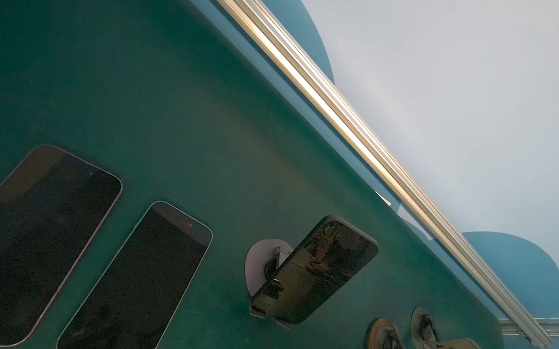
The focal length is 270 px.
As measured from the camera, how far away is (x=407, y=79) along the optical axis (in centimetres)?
38.1

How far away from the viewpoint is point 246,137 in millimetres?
399

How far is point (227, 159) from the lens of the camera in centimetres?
36.8

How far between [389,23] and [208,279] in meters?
0.368

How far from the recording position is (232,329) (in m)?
0.289

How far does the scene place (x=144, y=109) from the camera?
1.102 ft

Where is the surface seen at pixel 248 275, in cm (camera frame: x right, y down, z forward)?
(-3.7, 11.7, 32.1)

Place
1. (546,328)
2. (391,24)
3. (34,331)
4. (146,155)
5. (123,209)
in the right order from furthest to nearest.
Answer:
(546,328) → (391,24) → (146,155) → (123,209) → (34,331)

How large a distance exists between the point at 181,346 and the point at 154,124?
0.229 m

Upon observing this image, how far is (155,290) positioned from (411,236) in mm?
502

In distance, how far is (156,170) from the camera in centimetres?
31.5

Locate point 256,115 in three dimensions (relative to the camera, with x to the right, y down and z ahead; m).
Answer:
(-0.032, -0.080, 0.425)

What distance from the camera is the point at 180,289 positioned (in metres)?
0.276

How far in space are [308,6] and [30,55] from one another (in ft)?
0.993

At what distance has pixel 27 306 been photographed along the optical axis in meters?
0.220

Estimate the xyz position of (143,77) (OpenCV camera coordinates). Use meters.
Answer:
(-0.157, -0.104, 0.350)

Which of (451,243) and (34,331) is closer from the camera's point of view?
(34,331)

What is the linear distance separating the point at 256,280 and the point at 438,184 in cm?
37.7

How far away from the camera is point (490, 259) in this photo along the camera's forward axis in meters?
0.535

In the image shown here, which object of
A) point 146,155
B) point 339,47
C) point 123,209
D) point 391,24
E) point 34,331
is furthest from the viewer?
point 339,47

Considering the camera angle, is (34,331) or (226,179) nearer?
(34,331)

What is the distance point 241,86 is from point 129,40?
0.141 metres

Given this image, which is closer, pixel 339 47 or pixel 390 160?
pixel 339 47
